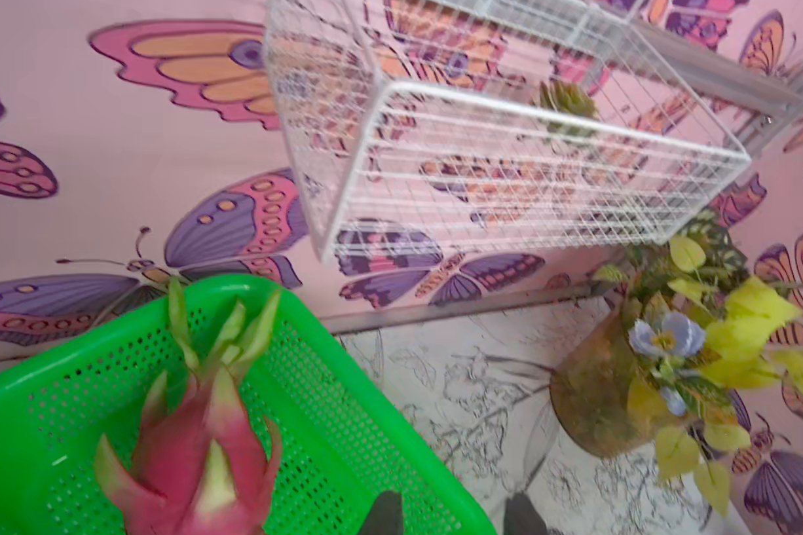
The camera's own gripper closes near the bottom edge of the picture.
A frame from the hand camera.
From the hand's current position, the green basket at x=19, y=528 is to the left.
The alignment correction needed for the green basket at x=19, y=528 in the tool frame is 12 in left and 8 in down.
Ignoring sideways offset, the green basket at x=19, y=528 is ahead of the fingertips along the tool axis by 5 in.
